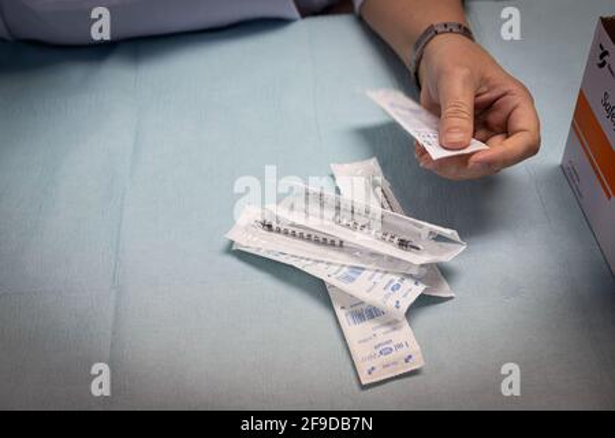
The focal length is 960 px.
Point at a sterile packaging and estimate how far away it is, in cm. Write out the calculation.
Position in the image: (418, 122)
Opposite edges: (368, 91), (472, 152)
Span in pixels = √((472 − 368)² + (152 − 91)²) = 121 px
Actual span ≈ 9.0 cm
Depth = focal length × actual span / span in pixels = 960 × 9.0 / 121 = 71.4 cm
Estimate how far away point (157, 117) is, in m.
0.780
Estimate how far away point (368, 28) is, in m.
0.862
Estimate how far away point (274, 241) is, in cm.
67.3
